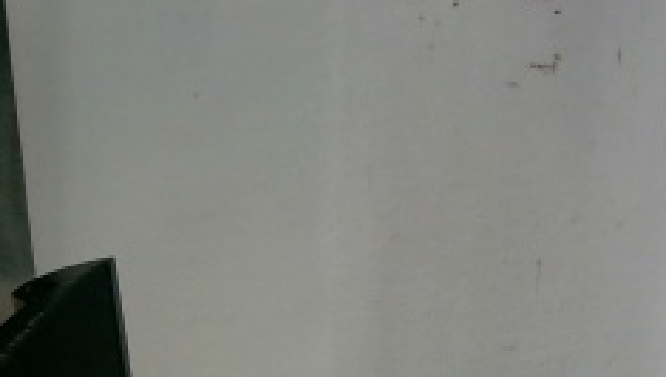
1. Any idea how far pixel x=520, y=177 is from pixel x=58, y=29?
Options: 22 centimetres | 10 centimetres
22 centimetres
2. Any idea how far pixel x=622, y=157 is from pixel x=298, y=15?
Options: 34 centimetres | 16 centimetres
16 centimetres
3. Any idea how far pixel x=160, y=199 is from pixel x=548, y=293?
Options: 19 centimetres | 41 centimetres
19 centimetres
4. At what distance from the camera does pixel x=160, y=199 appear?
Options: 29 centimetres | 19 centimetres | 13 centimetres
29 centimetres
